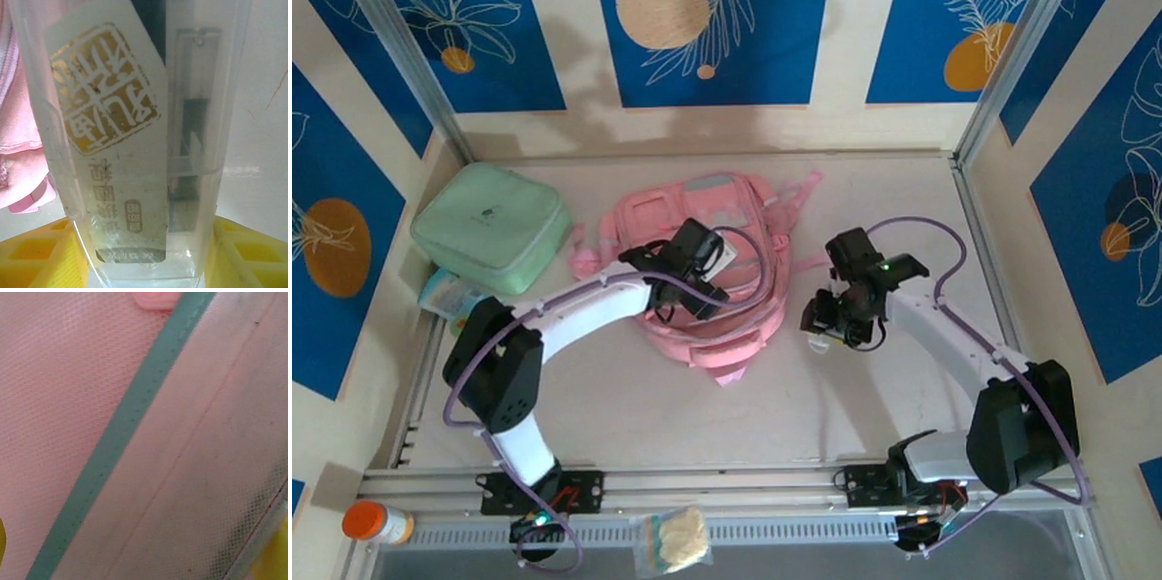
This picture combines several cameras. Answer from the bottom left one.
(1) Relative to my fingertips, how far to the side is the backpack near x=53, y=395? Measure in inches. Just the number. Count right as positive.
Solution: -1.2
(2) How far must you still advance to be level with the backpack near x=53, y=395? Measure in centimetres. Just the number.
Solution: 4.4
